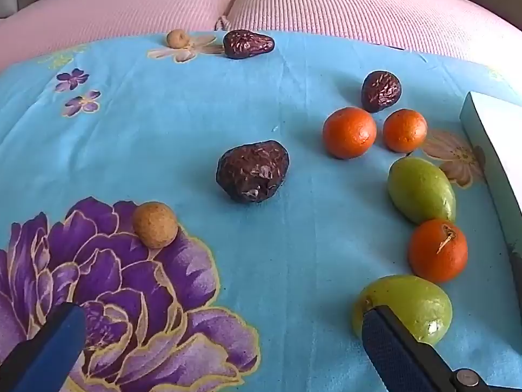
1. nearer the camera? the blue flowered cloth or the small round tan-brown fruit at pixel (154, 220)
The blue flowered cloth
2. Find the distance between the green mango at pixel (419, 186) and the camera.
17.2 centimeters
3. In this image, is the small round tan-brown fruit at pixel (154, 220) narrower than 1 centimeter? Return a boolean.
False
